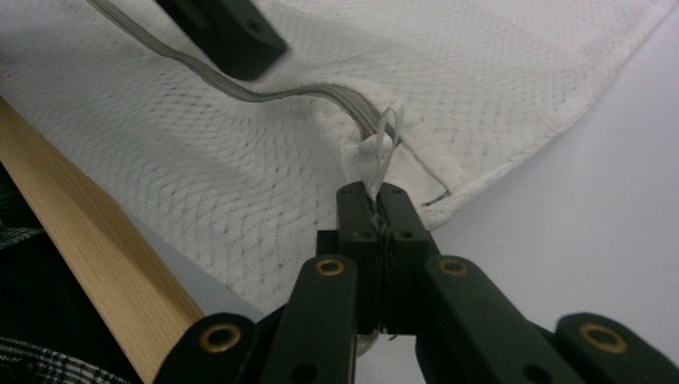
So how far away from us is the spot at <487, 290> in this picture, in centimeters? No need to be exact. Close to 6cm.
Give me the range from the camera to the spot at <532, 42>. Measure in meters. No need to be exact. 0.26m, roughly.
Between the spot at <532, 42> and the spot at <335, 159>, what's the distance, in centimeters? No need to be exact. It comes to 22cm.
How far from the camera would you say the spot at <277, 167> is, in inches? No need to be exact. Looks like 6in.
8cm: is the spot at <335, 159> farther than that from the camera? Yep.
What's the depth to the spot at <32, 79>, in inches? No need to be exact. The depth is 8in.
